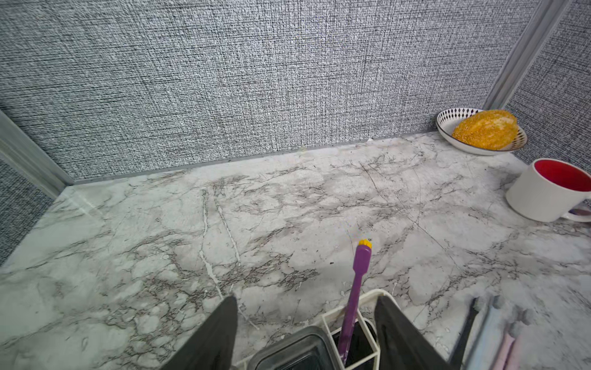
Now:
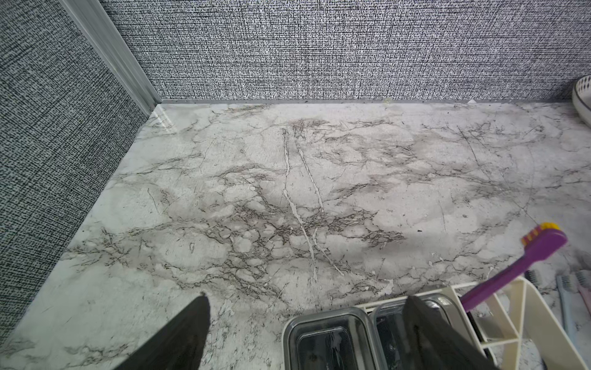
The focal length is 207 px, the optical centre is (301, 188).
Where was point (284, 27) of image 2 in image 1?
[194, 102]
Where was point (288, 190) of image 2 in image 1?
[204, 250]
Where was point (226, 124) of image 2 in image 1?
[143, 195]
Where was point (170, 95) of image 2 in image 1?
[84, 175]
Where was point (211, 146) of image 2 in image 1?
[124, 221]
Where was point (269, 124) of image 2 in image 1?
[189, 187]
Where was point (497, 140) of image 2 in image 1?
[390, 168]
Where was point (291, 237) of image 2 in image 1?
[204, 301]
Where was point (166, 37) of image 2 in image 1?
[73, 123]
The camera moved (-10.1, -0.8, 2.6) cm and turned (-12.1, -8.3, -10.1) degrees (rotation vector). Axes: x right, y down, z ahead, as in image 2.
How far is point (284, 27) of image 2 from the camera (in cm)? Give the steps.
In image 1: (194, 102)
Lens distortion: small, but non-square pixels can throw off triangulation
Depth ~ 42.2 cm
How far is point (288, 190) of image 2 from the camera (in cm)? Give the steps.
In image 1: (204, 250)
Lens distortion: small
With the camera's turn undone = (204, 250) rotated by (12.1, 8.3, 10.1) degrees = (236, 189)
Disparity in x = 236 - 288 = -52 px
Pixels from centre = 236 - 301 = -65 px
Depth = (focal length * move right - pixels from centre * move ahead) / disparity = (207 * (-10.1) - (-65) * 2.6) / (-52) = (-2090.7 - (-169)) / (-52) = -1921.7 / (-52) = 37.0 cm
